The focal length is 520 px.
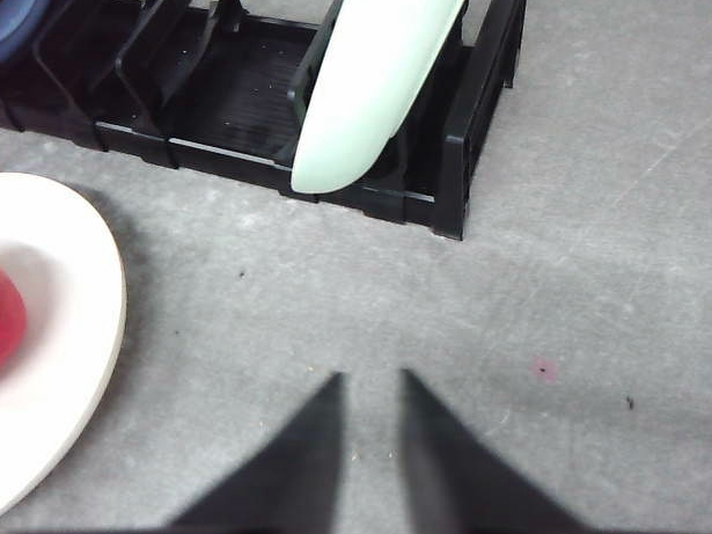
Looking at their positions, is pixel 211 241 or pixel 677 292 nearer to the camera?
pixel 677 292

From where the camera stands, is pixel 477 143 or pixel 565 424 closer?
pixel 565 424

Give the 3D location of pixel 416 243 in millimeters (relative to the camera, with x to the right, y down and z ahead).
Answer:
(31, -12, 270)

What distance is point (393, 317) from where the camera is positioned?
0.835ft

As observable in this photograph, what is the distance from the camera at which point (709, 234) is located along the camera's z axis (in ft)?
0.81

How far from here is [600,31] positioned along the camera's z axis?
31.0 cm

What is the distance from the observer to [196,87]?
1.060ft

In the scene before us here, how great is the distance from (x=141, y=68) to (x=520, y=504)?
0.27m

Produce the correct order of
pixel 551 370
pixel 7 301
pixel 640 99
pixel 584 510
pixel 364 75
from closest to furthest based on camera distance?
pixel 364 75
pixel 584 510
pixel 551 370
pixel 7 301
pixel 640 99

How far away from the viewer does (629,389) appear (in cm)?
22.3

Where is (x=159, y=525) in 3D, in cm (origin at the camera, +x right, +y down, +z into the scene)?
(-8.5, 11.2, 23.1)

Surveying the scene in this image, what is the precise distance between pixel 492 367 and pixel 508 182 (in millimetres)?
101

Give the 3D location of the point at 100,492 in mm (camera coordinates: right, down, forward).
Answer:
(-116, 102, 242)

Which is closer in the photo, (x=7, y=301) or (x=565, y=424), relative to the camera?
(x=565, y=424)

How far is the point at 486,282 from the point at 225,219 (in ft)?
0.49

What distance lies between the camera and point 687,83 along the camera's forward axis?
0.28 m

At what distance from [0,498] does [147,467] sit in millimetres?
58

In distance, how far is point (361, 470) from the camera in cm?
22.7

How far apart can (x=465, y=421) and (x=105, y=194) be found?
244mm

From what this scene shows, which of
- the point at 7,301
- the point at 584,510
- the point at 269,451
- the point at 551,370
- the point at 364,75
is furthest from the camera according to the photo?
the point at 7,301

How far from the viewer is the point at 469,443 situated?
89 mm

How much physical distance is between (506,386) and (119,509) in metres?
0.18

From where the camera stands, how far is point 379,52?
5.72 inches
